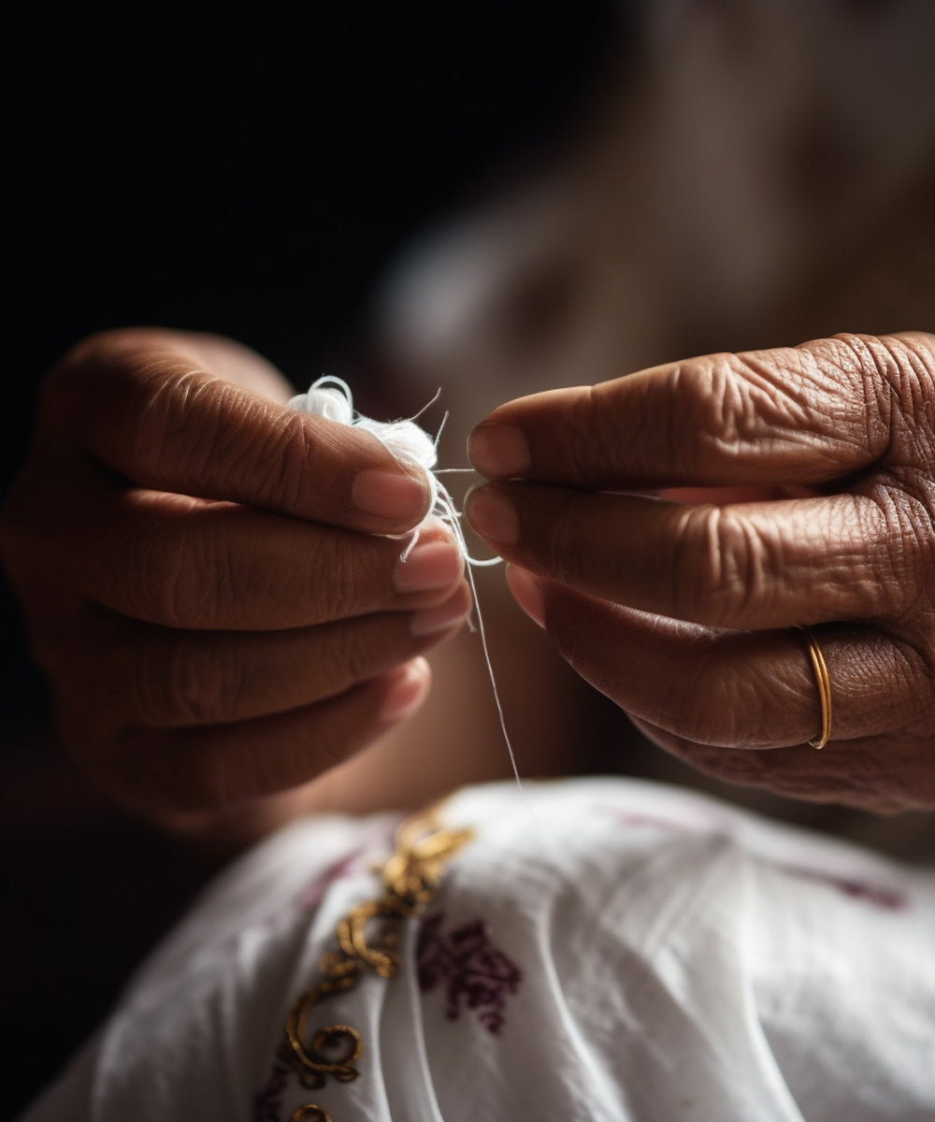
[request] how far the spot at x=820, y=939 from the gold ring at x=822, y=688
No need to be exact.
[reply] about 6 centimeters
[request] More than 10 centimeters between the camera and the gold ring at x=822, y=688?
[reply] yes
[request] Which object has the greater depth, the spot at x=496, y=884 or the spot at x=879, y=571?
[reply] the spot at x=496, y=884
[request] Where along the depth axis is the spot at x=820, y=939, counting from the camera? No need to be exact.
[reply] about 21 centimeters
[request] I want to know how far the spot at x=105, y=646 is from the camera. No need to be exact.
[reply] about 22 centimeters
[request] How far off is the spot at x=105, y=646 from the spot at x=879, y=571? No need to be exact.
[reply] about 15 centimeters
